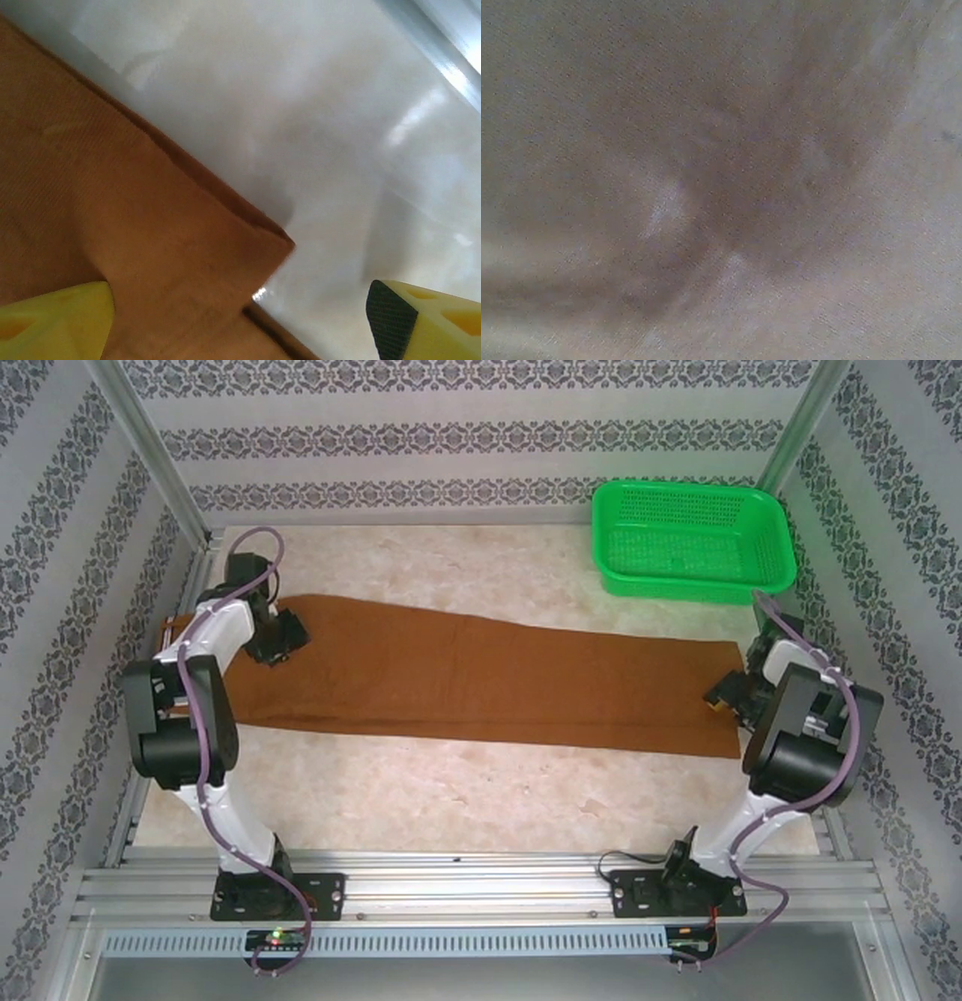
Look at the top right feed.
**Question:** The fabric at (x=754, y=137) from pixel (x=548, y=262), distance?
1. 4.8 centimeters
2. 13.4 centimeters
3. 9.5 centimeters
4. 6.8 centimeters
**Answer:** 4

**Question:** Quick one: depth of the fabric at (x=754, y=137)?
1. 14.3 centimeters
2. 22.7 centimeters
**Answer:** 1

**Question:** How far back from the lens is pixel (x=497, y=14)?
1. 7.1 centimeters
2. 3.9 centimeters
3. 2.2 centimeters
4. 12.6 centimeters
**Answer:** 4

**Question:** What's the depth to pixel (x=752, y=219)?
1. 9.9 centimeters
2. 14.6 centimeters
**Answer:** 2

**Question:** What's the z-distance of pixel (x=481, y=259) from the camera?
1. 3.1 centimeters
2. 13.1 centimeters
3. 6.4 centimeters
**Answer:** 2

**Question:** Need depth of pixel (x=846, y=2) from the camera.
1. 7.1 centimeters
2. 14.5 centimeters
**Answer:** 2

